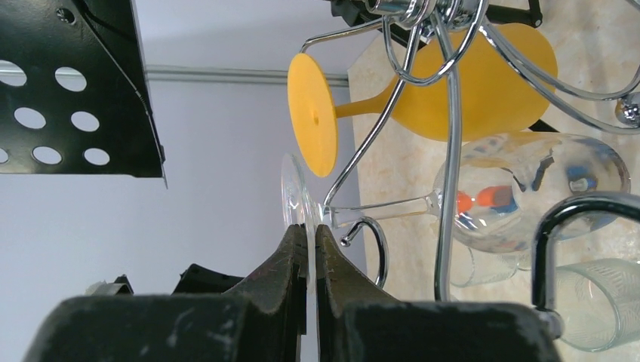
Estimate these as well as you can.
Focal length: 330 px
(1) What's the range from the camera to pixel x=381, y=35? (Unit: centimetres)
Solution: 76.5 cm
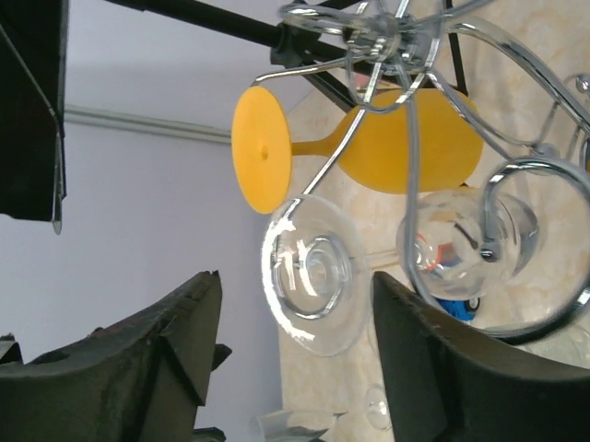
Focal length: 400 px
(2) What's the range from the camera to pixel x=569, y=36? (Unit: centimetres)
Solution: 40.0 cm
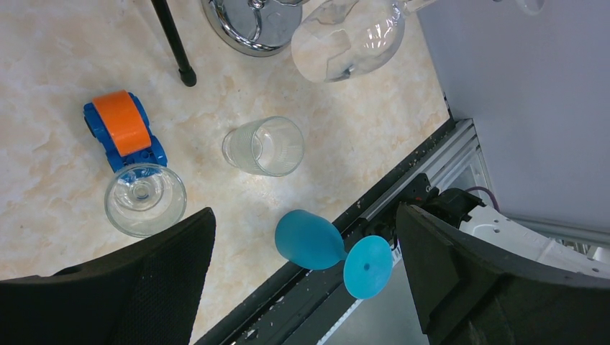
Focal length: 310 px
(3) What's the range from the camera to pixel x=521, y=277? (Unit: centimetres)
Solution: 6.4 cm
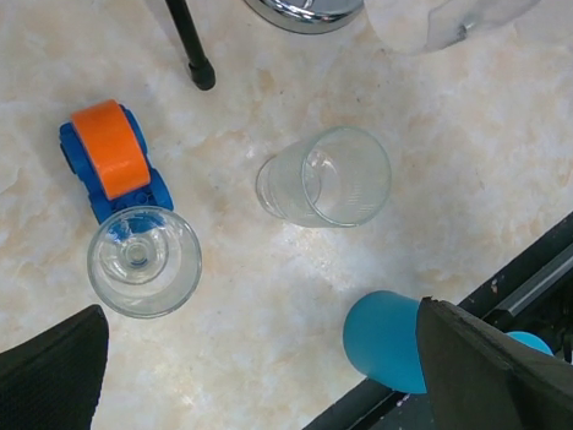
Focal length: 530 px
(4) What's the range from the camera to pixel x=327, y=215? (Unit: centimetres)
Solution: 35.2 cm
